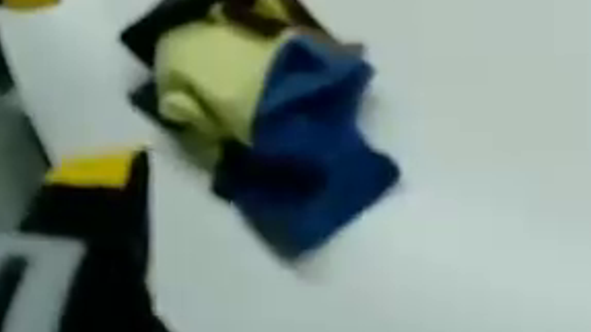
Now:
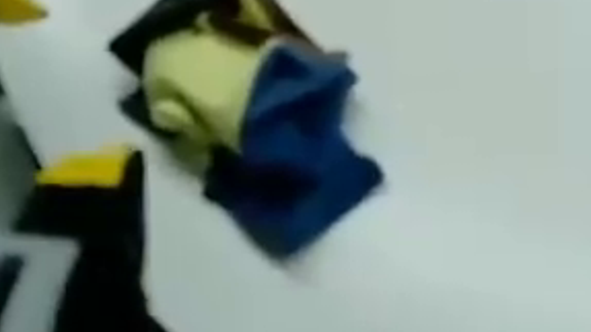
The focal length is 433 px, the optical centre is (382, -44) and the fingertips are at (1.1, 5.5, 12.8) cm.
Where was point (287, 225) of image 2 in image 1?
[297, 222]
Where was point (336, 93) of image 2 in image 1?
[352, 88]
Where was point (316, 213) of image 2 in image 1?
[327, 210]
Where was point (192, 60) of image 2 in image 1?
[205, 52]
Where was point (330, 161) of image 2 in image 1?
[342, 155]
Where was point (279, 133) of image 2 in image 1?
[291, 126]
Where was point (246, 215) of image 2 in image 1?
[254, 211]
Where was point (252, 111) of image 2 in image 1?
[264, 105]
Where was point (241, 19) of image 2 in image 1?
[257, 10]
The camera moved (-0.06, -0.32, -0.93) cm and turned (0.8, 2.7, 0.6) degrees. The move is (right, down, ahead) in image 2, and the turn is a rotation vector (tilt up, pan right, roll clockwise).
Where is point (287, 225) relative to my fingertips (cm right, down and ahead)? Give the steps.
Same point in image 1: (297, 222)
Lens distortion: too large to triangulate
Depth by eye ~ 20.1 cm
Right of the camera ~ -5.2 cm
Down from the camera ~ 14.8 cm
From the fingertips = (right, down, depth) - fingertips = (-5.2, 14.8, 20.1) - (1.1, 5.5, 12.8) = (-6.3, 9.3, 7.3) cm
Would closing now pinch that exact spot? no
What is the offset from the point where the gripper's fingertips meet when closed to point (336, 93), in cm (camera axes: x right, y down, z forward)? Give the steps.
Same point in image 1: (352, 88)
Lens distortion: small
Without the rotation = (352, 88) rotated by (-0.8, -2.7, -0.6) degrees = (333, 96)
Disparity in x = 333 - 336 = -3 px, too small to triangulate
Depth by eye ~ 27.3 cm
Right of the camera ~ -3.0 cm
Down from the camera ~ 9.0 cm
From the fingertips = (right, down, depth) - fingertips = (-3.0, 9.0, 27.3) - (1.1, 5.5, 12.8) = (-4.1, 3.5, 14.5) cm
Would closing now pinch that exact spot? no
